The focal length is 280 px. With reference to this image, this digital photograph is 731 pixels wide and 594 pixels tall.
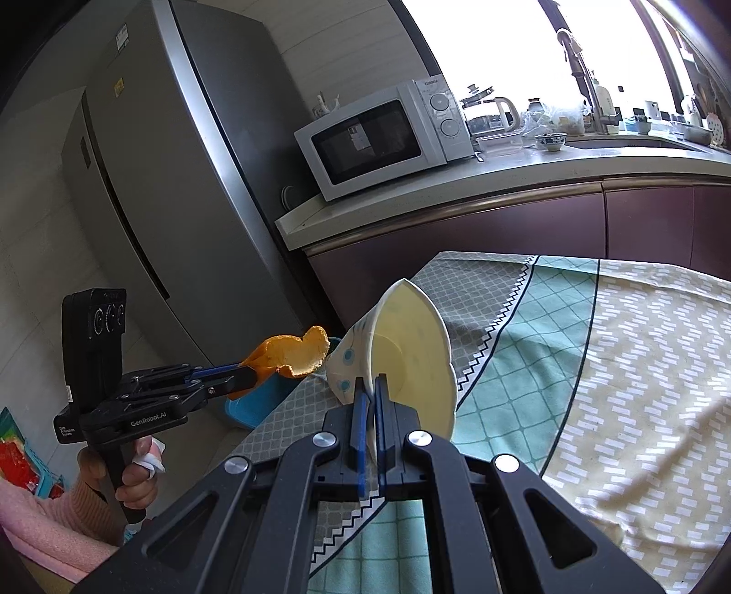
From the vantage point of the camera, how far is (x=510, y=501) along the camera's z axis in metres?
0.051

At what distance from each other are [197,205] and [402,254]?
0.508 meters

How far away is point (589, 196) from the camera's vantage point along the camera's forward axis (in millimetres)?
404

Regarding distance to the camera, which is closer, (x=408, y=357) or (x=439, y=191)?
(x=408, y=357)

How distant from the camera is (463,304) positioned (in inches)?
11.99

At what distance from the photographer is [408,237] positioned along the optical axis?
581 mm

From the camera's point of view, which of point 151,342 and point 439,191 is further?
point 151,342

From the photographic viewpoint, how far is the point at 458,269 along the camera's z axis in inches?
14.47

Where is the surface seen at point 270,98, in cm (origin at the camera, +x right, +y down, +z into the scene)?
(-31.8, -71.6, 67.6)

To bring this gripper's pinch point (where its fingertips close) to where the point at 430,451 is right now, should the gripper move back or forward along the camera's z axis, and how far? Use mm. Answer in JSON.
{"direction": "back", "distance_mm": 56}

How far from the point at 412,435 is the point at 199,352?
3.599 feet

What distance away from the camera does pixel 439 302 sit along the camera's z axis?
32.5 cm

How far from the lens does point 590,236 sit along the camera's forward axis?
1.478ft

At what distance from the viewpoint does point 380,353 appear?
0.153 metres

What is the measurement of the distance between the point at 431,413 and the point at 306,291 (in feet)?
2.064

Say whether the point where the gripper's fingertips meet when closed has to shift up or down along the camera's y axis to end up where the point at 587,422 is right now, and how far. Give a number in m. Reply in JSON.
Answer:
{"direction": "down", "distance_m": 0.038}

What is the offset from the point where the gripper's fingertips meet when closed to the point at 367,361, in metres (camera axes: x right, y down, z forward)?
(-0.001, -0.018, -0.013)

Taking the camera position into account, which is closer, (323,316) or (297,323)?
(297,323)

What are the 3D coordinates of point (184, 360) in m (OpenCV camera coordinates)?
(-0.802, 0.194, 1.034)

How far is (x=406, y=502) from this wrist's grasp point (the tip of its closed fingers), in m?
0.092

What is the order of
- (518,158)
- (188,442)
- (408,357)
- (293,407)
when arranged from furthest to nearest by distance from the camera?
(188,442)
(518,158)
(293,407)
(408,357)

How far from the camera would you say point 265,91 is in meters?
0.655

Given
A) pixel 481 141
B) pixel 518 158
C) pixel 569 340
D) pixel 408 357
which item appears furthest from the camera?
pixel 481 141

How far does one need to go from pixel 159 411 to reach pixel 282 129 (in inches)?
35.30

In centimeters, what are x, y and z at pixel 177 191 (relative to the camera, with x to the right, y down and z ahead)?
(-47.3, -31.2, 52.9)

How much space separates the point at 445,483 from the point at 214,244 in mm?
709

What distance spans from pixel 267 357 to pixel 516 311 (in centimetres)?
23.9
